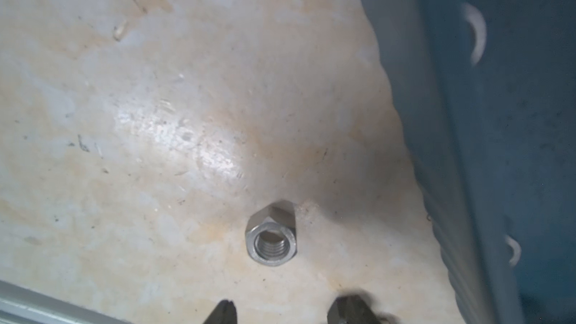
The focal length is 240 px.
To place the silver nut @ (269, 233) at the black nut @ (337, 311), would a person move it down or up in the picture?
down

Is the silver nut @ (269, 233) wider than 6 cm in width?
no

